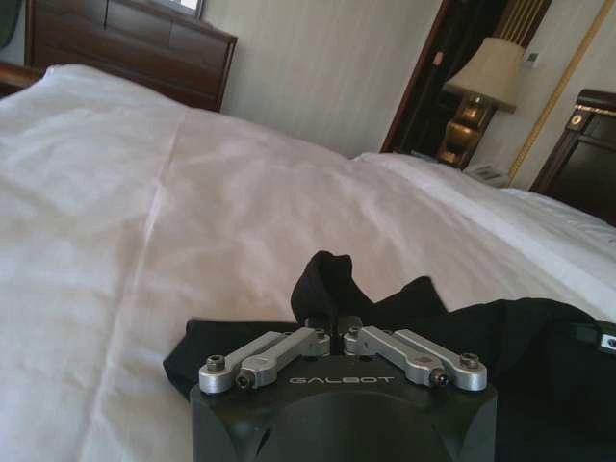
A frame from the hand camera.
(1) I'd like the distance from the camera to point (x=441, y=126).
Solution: Maybe 3.27 m.
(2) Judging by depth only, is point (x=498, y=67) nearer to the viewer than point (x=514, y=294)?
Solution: no
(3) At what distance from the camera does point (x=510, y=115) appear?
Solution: About 2.22 m.
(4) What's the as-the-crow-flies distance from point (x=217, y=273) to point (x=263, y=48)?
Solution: 2.93 m
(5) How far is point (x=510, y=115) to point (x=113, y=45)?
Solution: Looks like 2.38 m.
